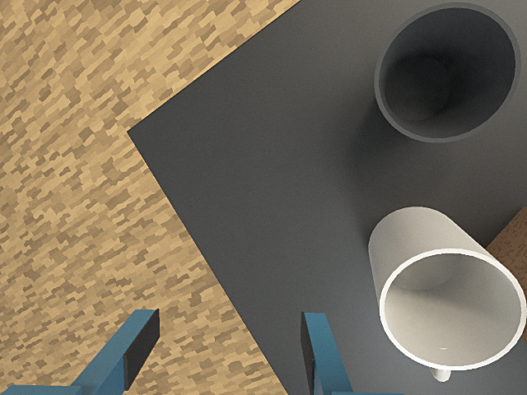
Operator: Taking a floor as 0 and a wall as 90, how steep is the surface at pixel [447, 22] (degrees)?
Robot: 82
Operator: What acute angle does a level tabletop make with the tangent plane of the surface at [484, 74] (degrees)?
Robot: 81
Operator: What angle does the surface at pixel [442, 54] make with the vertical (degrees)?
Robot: 9
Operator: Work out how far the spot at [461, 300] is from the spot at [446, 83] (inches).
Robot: 7.3
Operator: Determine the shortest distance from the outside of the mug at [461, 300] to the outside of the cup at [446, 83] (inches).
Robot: 2.5
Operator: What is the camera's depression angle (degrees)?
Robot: 72
